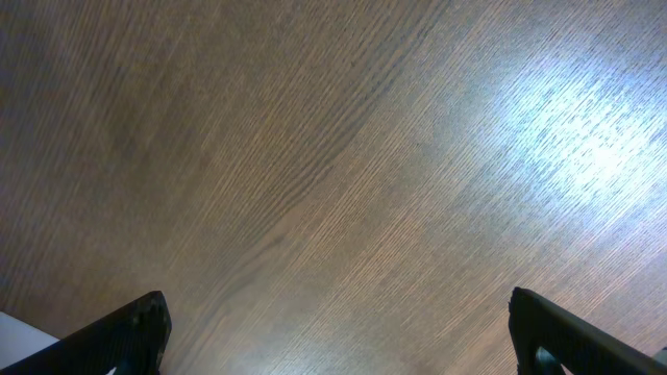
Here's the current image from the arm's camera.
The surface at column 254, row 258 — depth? 30.6 centimeters
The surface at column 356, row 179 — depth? 28.1 centimeters
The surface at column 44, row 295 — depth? 32.2 centimeters
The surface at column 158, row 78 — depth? 25.7 centimeters
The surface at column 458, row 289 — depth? 31.4 centimeters
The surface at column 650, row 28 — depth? 24.3 centimeters
